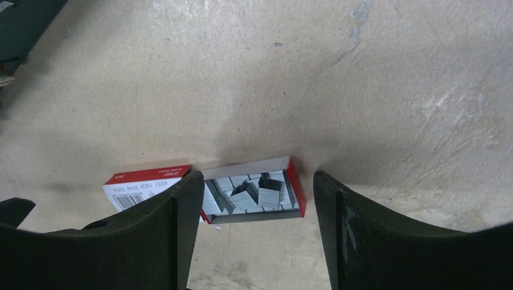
The TCP must translate sideways to align with the box at (253, 190), by 0.3 cm left.
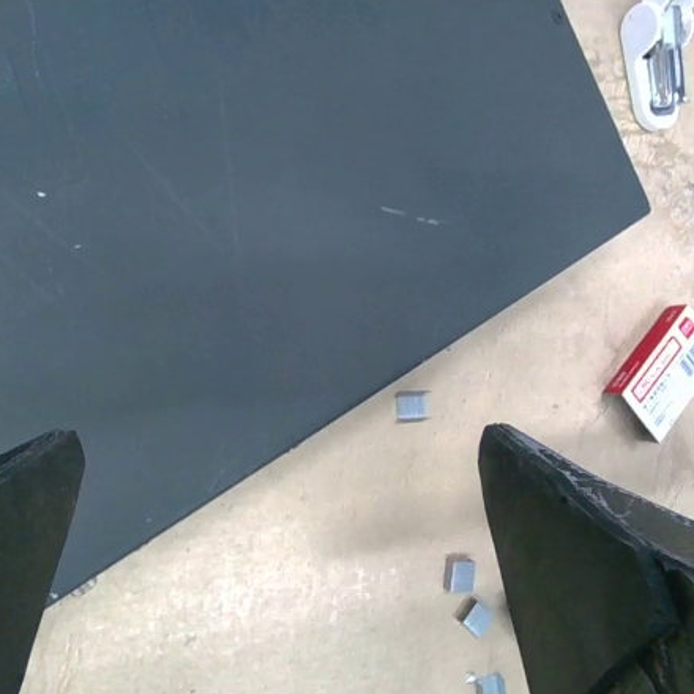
The TCP must translate sideways to align with the tiny scrap at (410, 401), by 5.2 cm right.
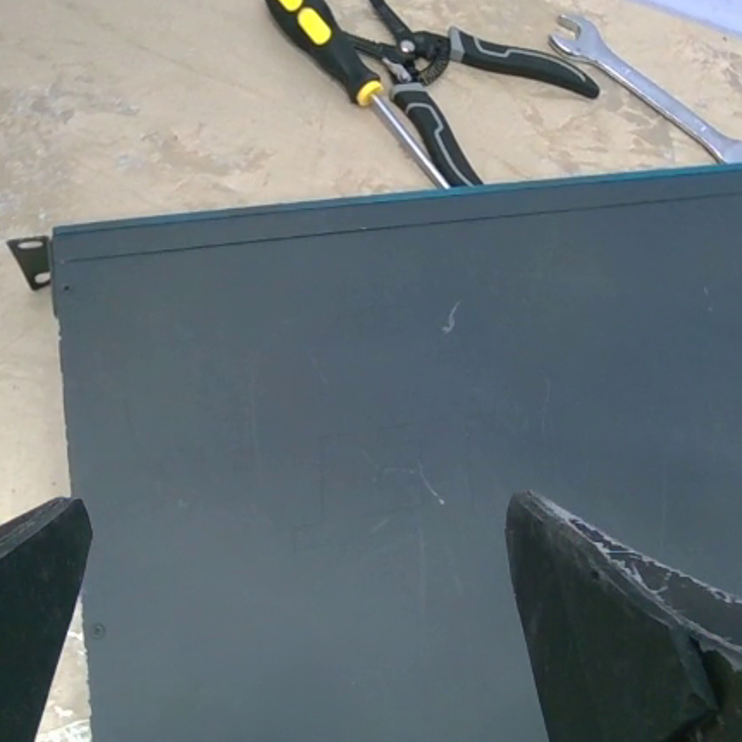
The TCP must translate sideways to align with the dark board at (617, 343), by 15.0 cm right.
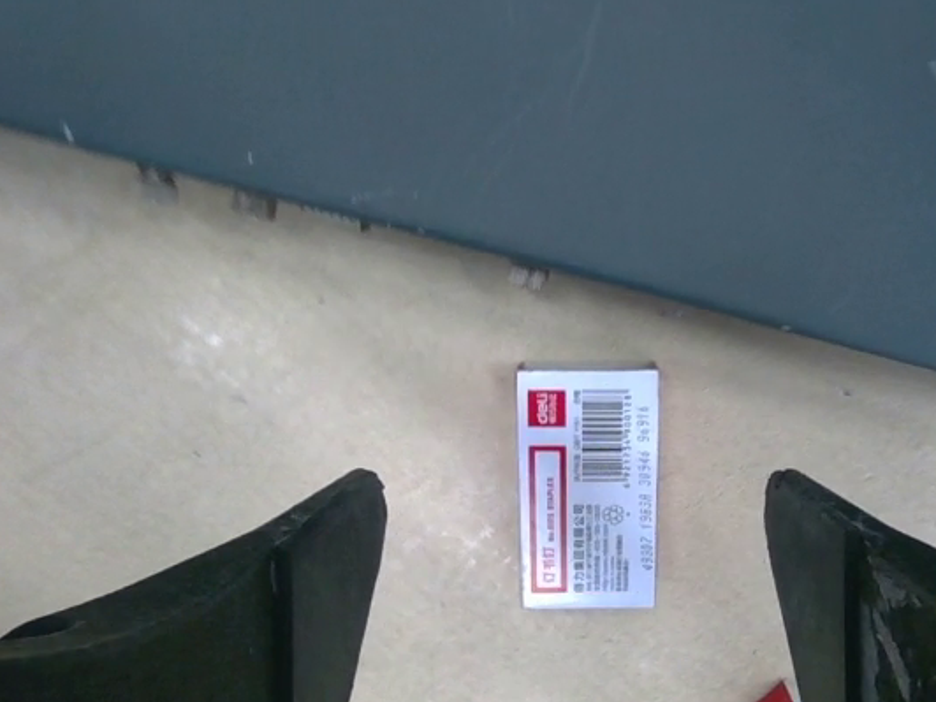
The TCP must translate sideways to align with the red-and-white box at (586, 407), by 0.3 cm right.
